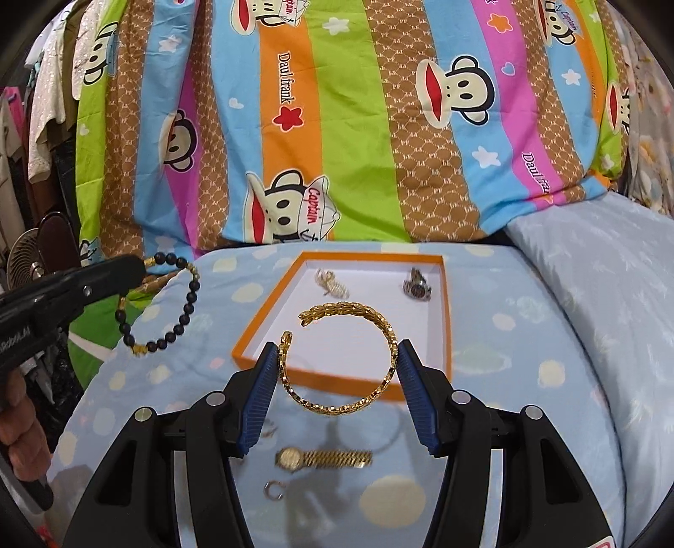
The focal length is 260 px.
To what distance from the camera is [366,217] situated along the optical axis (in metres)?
0.496

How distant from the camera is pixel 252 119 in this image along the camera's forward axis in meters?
0.479

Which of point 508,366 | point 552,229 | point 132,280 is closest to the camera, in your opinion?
point 132,280

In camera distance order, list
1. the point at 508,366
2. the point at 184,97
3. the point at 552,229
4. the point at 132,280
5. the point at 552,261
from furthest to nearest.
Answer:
the point at 184,97 > the point at 552,229 > the point at 552,261 > the point at 508,366 > the point at 132,280

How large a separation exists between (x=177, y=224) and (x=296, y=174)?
358 mm

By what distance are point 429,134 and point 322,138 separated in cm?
22.8

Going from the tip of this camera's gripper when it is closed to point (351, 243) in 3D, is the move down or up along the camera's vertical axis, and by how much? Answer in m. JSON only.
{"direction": "up", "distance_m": 0.106}

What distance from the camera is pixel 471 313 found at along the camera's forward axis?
0.280m

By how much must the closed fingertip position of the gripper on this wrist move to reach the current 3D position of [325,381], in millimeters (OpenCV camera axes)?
(-12, 48, 86)

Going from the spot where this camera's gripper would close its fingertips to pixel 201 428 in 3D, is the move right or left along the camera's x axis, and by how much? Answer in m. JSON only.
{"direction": "left", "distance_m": 0.041}

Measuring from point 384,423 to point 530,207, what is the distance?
1.526 feet

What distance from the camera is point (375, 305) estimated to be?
319 mm

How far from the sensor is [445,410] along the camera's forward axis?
0.071 m

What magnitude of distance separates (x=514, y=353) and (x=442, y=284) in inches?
5.04

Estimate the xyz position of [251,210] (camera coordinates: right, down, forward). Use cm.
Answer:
(-19.4, -16.3, 54.1)

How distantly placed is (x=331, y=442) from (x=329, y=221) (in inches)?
16.28

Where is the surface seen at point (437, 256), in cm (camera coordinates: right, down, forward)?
(13.4, -3.7, 33.7)

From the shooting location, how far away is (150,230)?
21.29 inches

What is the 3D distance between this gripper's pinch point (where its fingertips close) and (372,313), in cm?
2.7

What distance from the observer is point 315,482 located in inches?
6.29

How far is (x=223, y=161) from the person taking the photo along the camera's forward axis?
547 millimetres

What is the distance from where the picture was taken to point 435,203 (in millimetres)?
453

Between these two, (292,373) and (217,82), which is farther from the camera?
(217,82)

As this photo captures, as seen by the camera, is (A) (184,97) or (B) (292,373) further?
(A) (184,97)

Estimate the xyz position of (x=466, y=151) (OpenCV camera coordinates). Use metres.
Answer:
(0.268, -0.275, 0.448)

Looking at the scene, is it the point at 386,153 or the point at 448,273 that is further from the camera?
the point at 386,153

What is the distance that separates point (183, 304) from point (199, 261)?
146mm
